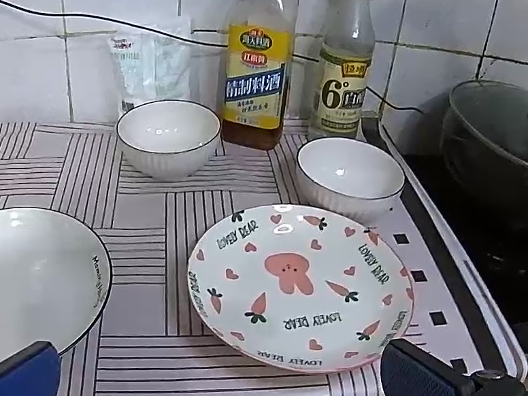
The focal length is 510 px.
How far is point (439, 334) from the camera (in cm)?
43.2
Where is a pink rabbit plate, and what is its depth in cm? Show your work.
Location: (299, 288)
Edge pixels: (192, 252), (408, 324)
Size in pixels = √((408 − 192)² + (324 − 252)²) = 228 px
Physical size ≈ 19.9 cm
Depth = focal length × physical size ÷ size in pixels = 510 × 19.9 ÷ 228 = 44.5 cm
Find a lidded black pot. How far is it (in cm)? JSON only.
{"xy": [526, 150], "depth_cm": 50.6}
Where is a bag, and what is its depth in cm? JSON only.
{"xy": [153, 62], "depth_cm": 60.2}
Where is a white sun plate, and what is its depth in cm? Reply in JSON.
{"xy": [3, 288], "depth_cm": 44.1}
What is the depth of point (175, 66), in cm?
60.8
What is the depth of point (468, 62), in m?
0.680
